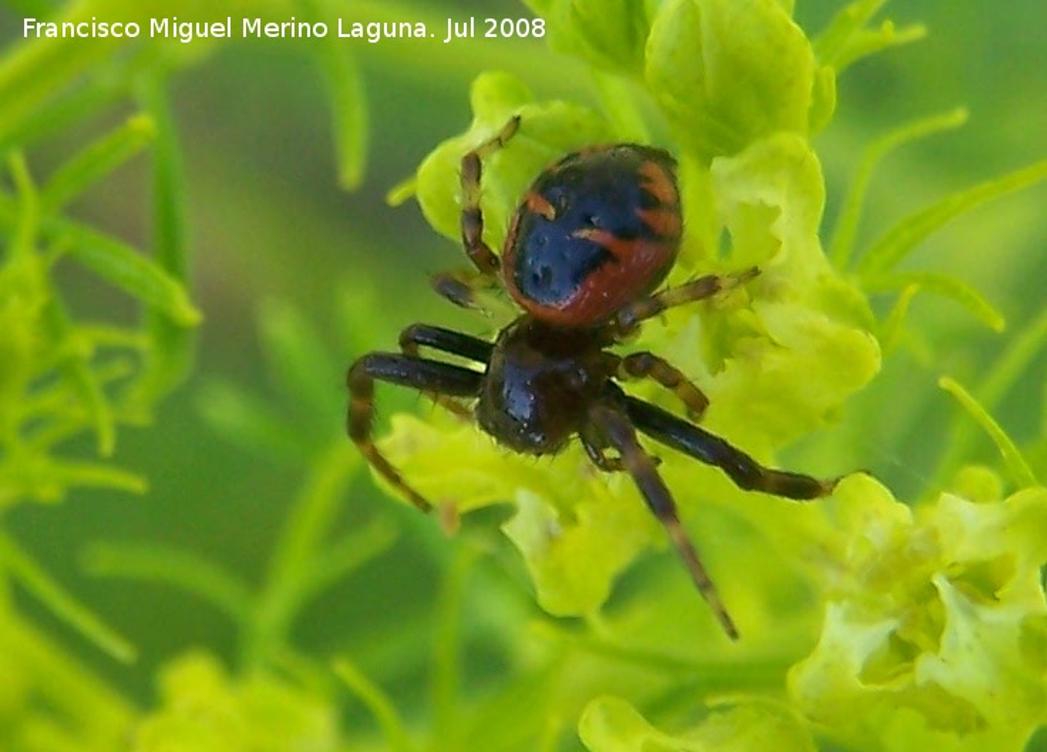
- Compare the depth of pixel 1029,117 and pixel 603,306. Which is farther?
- pixel 1029,117
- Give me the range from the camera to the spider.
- ~0.059 meters
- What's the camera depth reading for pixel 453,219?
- ~0.053 meters
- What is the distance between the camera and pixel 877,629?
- ~0.048 meters
